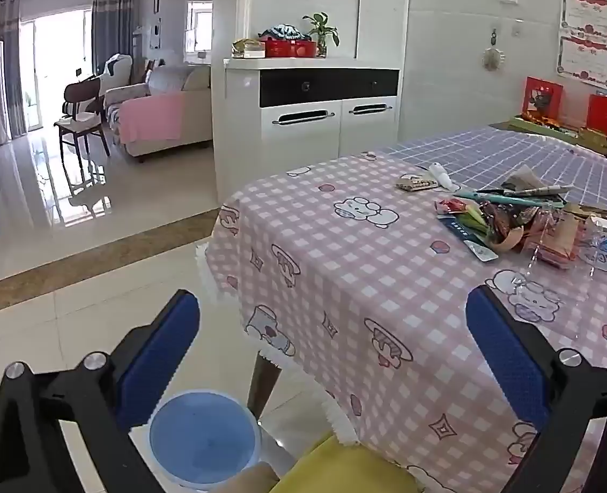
> what is distance of the spot at <357, 62> to the camera
About 135.6 cm.
> Using depth, how far is the spot at <88, 170> from the spot at <188, 443>?
About 265.2 cm, straight-line.
> Is the spot at <88, 170> at a shallower depth than the spot at <135, 388>? Write 1 for yes and 0 for no.
0
> I want to know how far the spot at <188, 443> is from the camera.
Maybe 69.3 cm.
> So how far away from us is the spot at <505, 289> in this picture?
Roughly 27.5 cm.
> Which is closer to where the photo was taken from, the spot at <325, 451> or the spot at <89, 36>?
Looks like the spot at <325, 451>.
